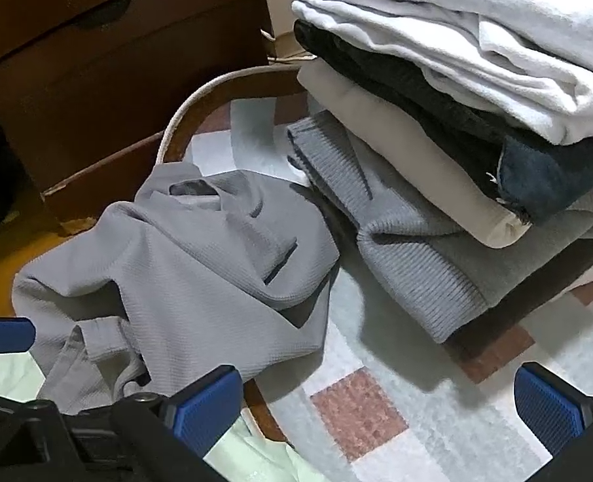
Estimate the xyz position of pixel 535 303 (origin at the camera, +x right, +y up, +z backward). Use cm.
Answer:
(18.3, -4.8, -34.2)

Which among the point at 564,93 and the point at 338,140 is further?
the point at 338,140

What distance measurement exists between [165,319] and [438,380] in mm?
223

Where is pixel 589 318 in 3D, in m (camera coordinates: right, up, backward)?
(0.261, -0.070, -0.377)

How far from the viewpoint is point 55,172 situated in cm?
62.1

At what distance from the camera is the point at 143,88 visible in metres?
0.619

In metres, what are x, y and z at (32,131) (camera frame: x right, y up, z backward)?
(-0.362, 0.146, -0.578)

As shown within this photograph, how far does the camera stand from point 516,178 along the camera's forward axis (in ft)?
0.768

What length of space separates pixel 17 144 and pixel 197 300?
1.349ft

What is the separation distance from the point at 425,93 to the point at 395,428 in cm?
25.1

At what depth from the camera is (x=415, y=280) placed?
328mm

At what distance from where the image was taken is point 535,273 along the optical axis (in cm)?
33.3

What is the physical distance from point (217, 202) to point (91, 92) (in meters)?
0.271

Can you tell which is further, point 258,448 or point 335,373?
point 335,373

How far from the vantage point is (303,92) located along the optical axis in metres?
0.704

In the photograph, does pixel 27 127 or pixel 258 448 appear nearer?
pixel 258 448

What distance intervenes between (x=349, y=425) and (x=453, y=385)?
91 millimetres

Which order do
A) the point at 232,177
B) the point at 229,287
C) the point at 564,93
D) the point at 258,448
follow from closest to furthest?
the point at 564,93
the point at 258,448
the point at 229,287
the point at 232,177

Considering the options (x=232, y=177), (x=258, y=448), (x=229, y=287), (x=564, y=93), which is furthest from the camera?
(x=232, y=177)

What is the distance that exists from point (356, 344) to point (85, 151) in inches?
18.07

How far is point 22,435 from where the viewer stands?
0.254ft

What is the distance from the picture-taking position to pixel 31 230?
0.703m

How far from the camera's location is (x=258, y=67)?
2.182 feet
